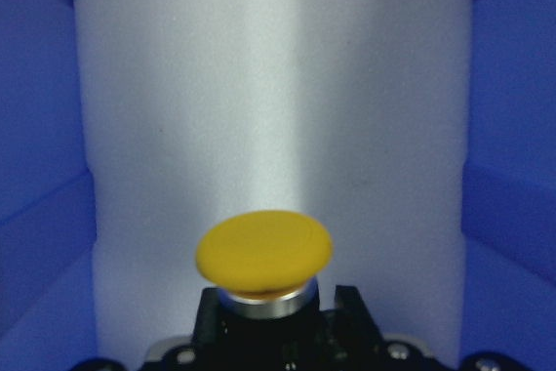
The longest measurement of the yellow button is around 0.043 metres.
